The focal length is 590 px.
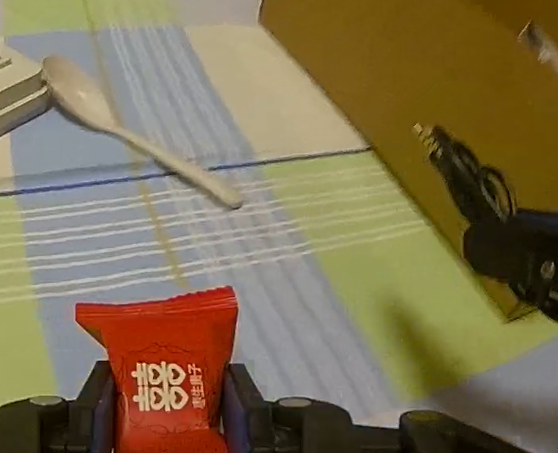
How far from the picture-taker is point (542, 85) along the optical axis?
268 millimetres

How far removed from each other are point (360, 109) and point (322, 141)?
3.7 centimetres

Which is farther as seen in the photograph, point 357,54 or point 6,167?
point 357,54

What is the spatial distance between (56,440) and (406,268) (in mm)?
259

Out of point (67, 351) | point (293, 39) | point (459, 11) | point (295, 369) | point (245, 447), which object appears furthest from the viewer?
point (293, 39)

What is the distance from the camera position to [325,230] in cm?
33.7

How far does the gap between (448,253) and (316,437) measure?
27.4cm

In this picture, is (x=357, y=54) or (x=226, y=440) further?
(x=357, y=54)

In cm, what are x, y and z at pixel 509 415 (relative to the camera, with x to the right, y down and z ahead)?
(12.0, 9.3, 27.4)

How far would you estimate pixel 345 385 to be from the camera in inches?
10.38

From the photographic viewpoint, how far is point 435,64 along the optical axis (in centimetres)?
33.1

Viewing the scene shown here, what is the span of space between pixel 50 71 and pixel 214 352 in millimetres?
266

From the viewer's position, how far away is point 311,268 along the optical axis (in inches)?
12.35

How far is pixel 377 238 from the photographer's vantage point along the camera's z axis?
344 mm

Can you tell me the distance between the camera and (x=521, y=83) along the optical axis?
0.917 ft

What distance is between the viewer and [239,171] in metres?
0.356

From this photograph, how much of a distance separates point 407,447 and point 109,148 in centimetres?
28.7

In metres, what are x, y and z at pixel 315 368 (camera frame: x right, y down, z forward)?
(0.018, 0.065, 0.267)

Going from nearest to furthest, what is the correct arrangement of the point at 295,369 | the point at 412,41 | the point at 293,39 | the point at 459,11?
the point at 295,369
the point at 459,11
the point at 412,41
the point at 293,39

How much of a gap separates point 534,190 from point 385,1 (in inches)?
6.07

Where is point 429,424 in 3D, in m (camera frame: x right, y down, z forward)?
(0.028, 0.035, 0.098)

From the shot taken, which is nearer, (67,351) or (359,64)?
(67,351)

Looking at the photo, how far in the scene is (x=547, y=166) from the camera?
10.89 inches
